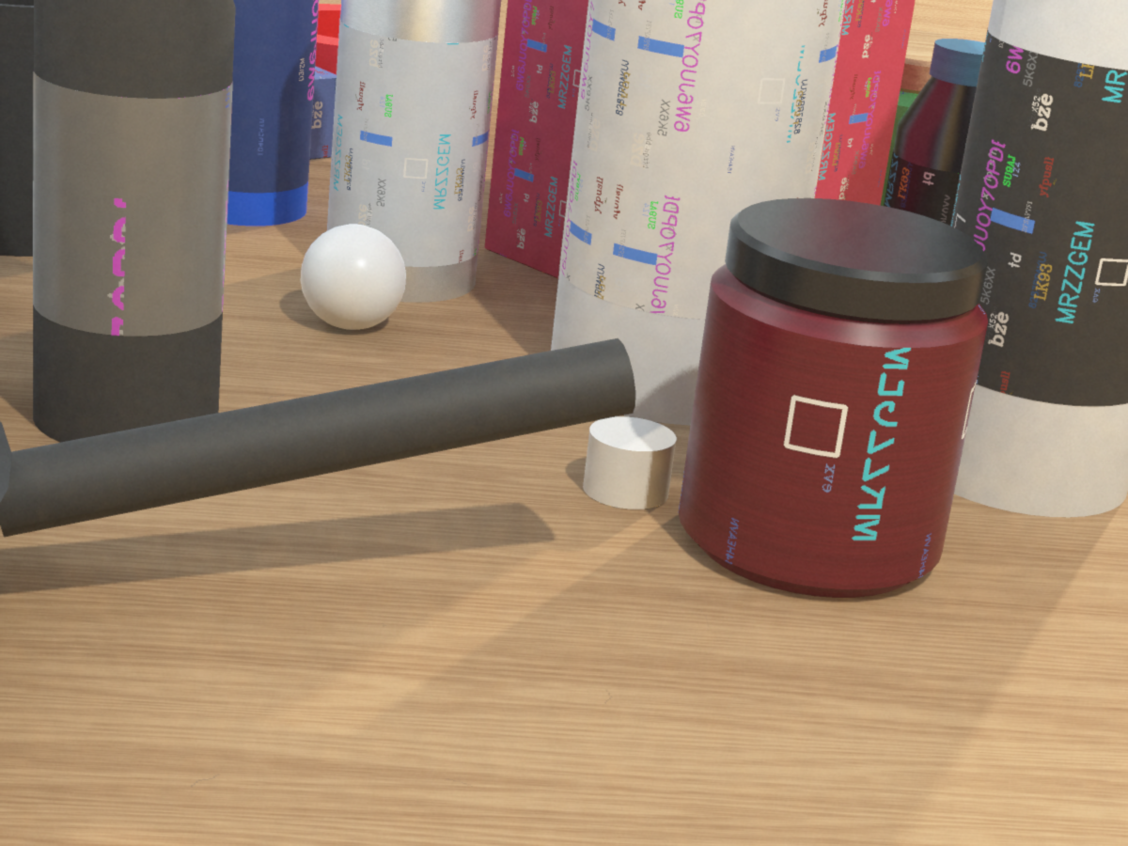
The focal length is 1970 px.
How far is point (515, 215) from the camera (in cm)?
84.5
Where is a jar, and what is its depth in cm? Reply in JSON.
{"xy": [833, 396], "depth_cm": 55.4}
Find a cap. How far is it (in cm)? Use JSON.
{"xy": [629, 462], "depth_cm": 62.0}
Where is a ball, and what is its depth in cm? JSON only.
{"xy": [352, 276], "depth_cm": 72.8}
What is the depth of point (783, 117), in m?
0.663
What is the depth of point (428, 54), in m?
0.750
